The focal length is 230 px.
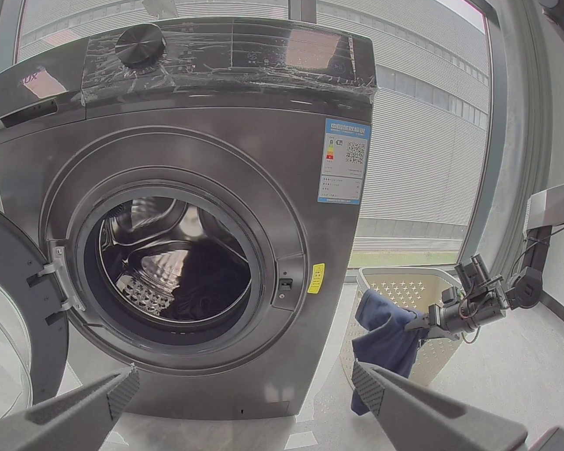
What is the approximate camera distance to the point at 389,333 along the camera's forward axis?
1.502ft

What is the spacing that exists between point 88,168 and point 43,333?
0.278 metres

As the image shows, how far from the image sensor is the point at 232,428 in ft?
1.475

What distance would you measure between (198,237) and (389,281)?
626mm

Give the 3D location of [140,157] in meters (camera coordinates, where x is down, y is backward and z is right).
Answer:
(-0.093, -0.253, -0.176)

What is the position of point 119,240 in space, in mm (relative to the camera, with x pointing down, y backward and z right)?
(34, -549, -463)

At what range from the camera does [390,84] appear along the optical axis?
106.3 cm

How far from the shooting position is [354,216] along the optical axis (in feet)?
1.093

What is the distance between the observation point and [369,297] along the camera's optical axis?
0.562m

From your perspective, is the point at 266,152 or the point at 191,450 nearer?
the point at 266,152

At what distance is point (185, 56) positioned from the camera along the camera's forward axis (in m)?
0.217

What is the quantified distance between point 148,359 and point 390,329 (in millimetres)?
524

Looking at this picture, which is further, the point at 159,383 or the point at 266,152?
the point at 159,383

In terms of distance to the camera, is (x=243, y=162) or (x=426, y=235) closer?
(x=243, y=162)

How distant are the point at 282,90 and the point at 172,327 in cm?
46.1

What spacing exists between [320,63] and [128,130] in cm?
24.7

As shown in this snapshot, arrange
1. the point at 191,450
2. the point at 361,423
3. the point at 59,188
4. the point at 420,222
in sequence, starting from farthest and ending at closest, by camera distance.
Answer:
the point at 420,222 > the point at 361,423 > the point at 191,450 > the point at 59,188

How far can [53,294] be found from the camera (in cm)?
23.4

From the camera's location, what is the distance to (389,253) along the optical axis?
1.389 m

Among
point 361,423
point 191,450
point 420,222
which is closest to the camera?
point 191,450

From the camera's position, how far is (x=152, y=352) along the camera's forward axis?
0.350 meters

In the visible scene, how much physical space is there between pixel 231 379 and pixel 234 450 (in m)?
0.238

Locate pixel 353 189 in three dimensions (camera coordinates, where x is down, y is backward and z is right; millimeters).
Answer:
(-51, -318, 99)
